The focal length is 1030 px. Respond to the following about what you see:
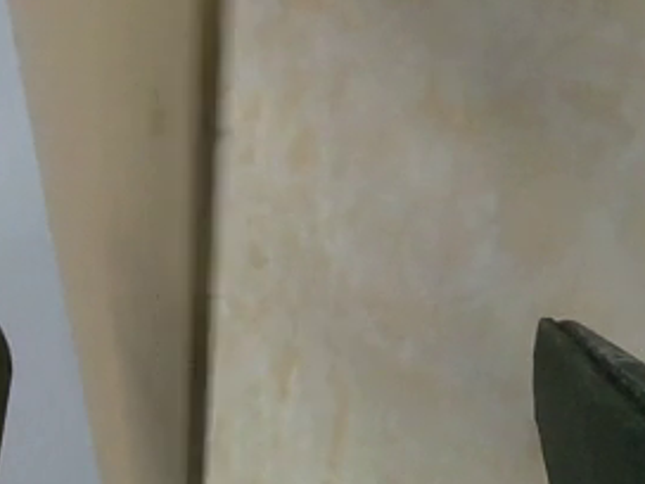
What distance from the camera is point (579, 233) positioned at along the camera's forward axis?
1.364ft

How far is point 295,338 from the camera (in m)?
0.57

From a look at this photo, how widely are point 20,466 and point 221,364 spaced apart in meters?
0.17

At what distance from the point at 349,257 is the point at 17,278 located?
0.24 metres

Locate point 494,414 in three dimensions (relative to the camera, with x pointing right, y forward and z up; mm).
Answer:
(74, 451, -74)

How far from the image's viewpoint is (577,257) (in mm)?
416

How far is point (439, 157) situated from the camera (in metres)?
0.48

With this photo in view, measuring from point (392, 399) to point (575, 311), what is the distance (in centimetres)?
12.0

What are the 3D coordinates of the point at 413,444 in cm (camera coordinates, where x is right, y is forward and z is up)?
(4.2, 49.2, -9.6)

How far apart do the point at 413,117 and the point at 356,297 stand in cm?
9.7

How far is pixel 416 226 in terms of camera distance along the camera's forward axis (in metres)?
0.49

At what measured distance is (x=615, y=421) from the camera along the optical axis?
0.12 meters

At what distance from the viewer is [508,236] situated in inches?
17.50

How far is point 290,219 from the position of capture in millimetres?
570

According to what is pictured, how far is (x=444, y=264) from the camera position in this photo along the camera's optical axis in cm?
47.4

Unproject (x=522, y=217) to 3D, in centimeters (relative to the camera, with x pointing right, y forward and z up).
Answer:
(8.4, 43.8, 1.1)
